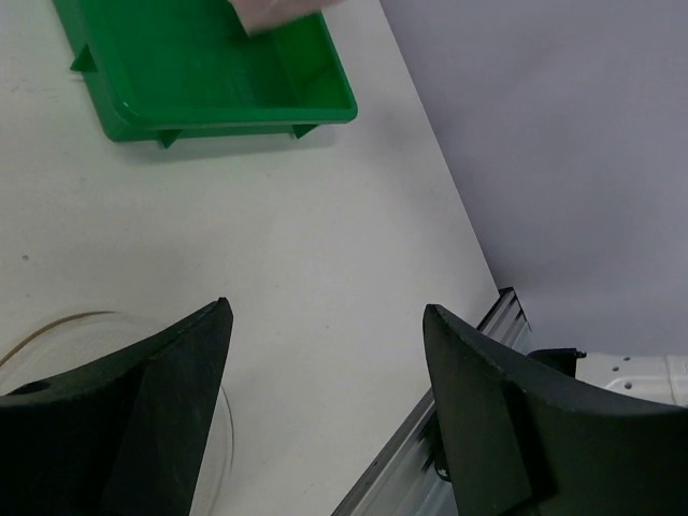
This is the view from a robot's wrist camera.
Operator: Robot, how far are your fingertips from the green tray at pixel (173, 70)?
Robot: 12.0 inches
